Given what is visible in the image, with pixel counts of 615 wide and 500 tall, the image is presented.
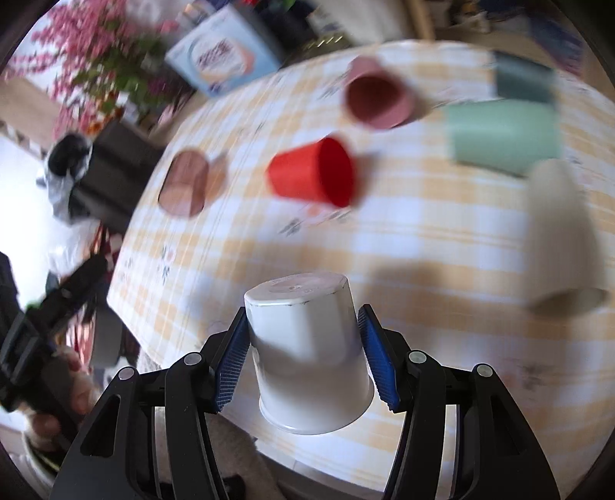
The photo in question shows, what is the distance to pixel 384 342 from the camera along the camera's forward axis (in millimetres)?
81

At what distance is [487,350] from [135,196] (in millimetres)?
958

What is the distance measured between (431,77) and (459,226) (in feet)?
0.770

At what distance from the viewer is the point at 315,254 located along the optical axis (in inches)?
8.43

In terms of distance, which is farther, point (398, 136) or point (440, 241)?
point (398, 136)

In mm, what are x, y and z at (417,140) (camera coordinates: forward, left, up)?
(204, -117, 119)

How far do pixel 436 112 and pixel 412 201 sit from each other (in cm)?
13.1

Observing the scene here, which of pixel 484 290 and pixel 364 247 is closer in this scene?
pixel 484 290

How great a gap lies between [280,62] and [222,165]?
36.9cm

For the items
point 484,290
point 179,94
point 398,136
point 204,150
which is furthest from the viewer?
point 179,94

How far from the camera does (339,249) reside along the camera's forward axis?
205mm

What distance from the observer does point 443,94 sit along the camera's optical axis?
20.6 cm

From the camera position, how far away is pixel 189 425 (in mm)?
43

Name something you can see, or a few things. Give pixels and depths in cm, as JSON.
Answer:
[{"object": "white cup", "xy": [308, 346], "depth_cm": 8.8}]

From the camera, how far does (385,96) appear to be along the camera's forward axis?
223 millimetres

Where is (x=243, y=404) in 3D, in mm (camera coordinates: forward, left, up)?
(194, 58, -144)

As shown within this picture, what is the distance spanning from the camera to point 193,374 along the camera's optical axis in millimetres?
64

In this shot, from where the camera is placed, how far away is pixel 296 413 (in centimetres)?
8.7
